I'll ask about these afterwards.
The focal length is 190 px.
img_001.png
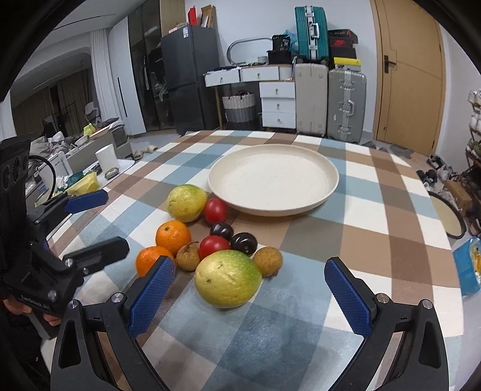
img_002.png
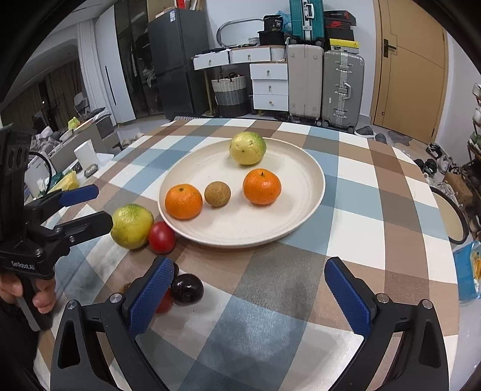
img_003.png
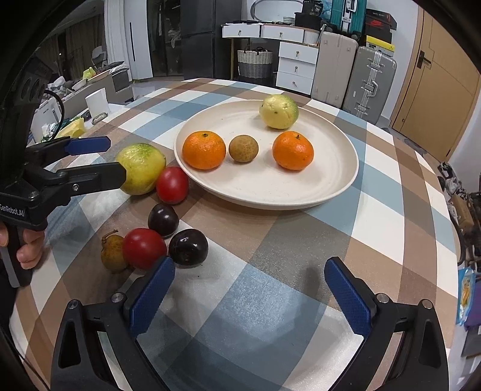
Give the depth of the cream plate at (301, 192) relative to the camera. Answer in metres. About 0.180 m
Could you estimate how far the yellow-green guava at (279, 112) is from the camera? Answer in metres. About 0.218 m
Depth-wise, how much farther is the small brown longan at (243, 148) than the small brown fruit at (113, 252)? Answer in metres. About 0.074 m
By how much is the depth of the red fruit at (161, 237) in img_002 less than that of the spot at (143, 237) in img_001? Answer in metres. 0.064 m
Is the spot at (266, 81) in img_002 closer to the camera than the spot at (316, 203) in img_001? No
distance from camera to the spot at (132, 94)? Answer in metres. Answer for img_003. About 1.435 m
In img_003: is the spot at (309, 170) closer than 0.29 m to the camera Yes
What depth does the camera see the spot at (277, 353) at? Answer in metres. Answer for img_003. About 0.096 m
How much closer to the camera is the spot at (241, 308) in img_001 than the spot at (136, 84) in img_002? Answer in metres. 1.926 m
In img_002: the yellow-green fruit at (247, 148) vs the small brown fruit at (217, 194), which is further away The yellow-green fruit
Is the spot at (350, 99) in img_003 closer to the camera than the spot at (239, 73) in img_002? Yes
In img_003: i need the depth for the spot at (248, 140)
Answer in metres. About 0.185 m
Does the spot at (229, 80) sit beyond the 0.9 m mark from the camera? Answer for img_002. Yes
